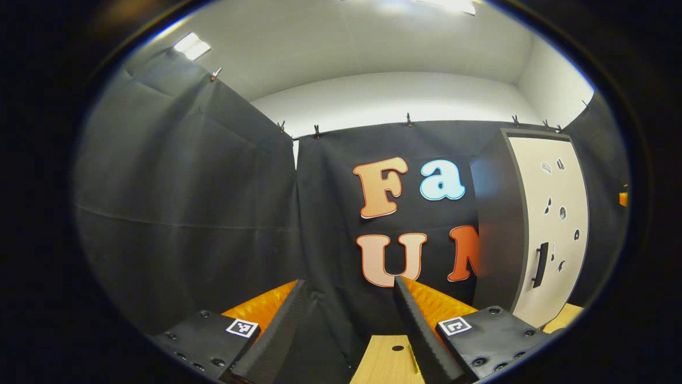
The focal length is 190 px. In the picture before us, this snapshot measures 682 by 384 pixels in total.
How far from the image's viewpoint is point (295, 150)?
1130 mm

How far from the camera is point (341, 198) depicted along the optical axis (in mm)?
1002

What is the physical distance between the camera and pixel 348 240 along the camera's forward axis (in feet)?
3.099

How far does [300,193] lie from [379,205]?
444 mm

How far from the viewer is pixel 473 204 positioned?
2.493 ft

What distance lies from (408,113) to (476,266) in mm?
1090

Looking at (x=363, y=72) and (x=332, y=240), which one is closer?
(x=332, y=240)

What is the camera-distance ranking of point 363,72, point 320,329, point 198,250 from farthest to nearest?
1. point 363,72
2. point 320,329
3. point 198,250

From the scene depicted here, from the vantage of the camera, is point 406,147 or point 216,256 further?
point 406,147

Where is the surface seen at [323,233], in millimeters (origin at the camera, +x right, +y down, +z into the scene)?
(-98, 255, 988)

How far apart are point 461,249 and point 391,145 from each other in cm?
74.7

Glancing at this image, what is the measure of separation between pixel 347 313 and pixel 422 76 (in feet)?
8.626

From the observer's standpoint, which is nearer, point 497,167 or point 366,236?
point 497,167

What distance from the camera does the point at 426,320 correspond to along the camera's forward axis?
7.1 centimetres

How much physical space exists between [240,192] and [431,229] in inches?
33.53

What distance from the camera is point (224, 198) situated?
0.520 meters

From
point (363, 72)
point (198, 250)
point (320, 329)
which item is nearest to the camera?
point (198, 250)

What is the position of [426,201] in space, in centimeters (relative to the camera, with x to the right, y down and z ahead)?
(42.8, 5.5, 85.2)

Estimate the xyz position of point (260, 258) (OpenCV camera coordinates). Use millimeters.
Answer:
(-312, 288, 624)

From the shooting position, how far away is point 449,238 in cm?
75.8

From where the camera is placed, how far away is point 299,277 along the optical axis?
839 mm

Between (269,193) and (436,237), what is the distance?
0.815 metres

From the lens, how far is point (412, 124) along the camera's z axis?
101.1 cm
